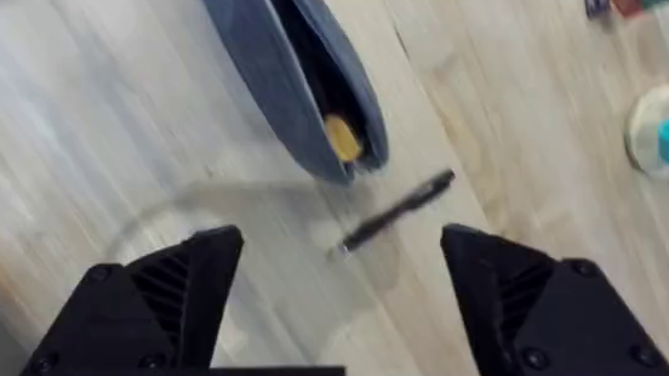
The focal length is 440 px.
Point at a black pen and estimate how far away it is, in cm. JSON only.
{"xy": [436, 186], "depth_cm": 42.5}
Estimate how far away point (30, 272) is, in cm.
35.7
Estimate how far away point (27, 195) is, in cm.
35.1
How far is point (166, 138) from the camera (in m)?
0.37
